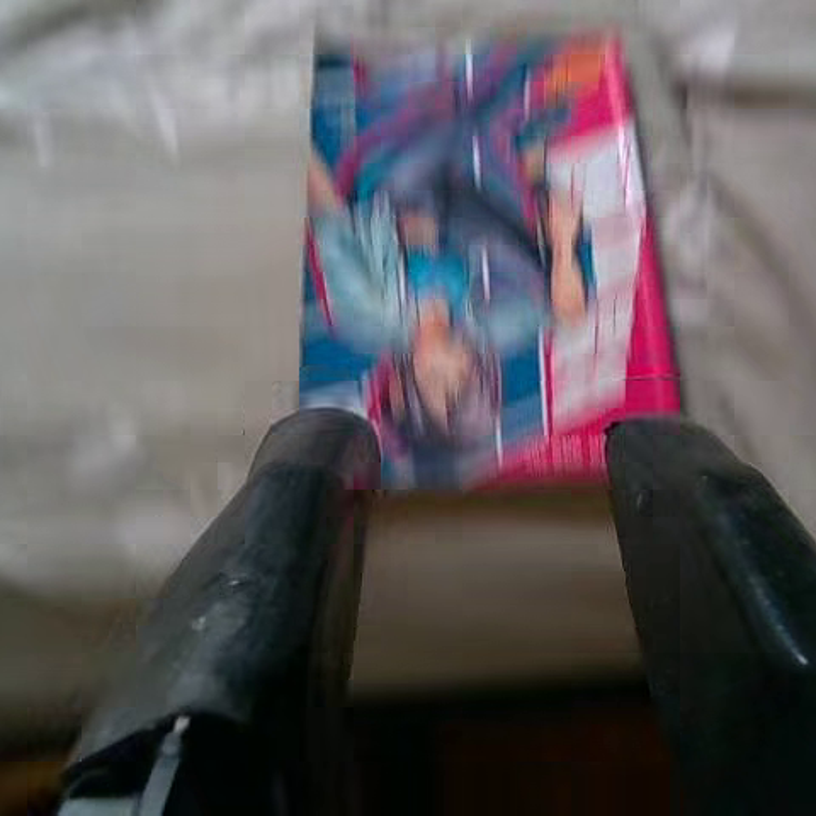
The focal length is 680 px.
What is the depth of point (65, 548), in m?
0.255
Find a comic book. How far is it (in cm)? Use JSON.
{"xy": [487, 315], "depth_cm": 27.4}
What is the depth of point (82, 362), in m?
0.275
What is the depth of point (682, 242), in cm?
28.9
